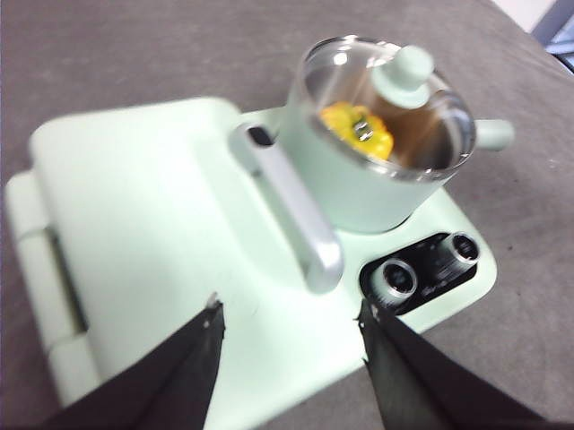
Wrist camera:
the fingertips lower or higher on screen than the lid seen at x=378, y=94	Lower
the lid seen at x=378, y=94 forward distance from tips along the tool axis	236 millimeters
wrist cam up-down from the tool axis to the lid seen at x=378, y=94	Up: 47 millimeters
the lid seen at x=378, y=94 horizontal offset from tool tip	Right: 67 millimeters
